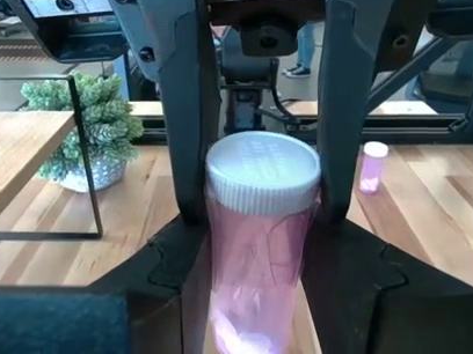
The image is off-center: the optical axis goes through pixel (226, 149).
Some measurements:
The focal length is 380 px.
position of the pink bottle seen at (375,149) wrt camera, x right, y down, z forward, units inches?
[7.1, 0.0, 17.8]

